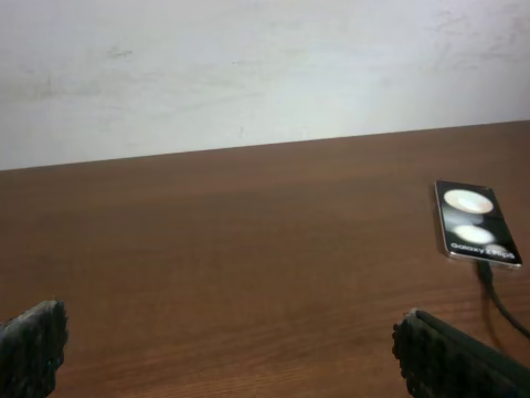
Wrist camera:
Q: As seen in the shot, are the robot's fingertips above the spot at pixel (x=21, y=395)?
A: Yes.
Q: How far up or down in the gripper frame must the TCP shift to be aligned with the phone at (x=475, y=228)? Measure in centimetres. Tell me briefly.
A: It's 14.3 cm down.
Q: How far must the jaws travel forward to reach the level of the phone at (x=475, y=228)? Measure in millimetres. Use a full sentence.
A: Counting only the direction the gripper points, the phone at (x=475, y=228) is ahead of the jaw tips by 291 mm.
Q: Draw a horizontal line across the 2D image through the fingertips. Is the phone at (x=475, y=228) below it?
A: No.
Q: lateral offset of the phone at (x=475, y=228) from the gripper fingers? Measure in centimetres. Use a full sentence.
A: In the left-right direction, the phone at (x=475, y=228) is displaced from the claw by 27.8 cm to the right.
